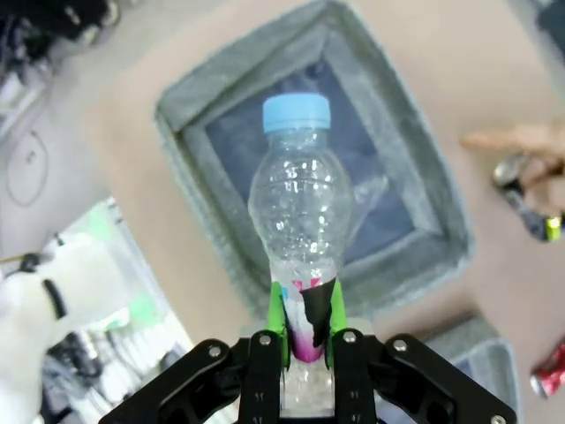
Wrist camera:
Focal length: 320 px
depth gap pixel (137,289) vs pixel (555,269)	207 mm
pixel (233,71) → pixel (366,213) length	203 mm
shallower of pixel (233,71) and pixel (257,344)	pixel (257,344)
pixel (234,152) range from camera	352 mm
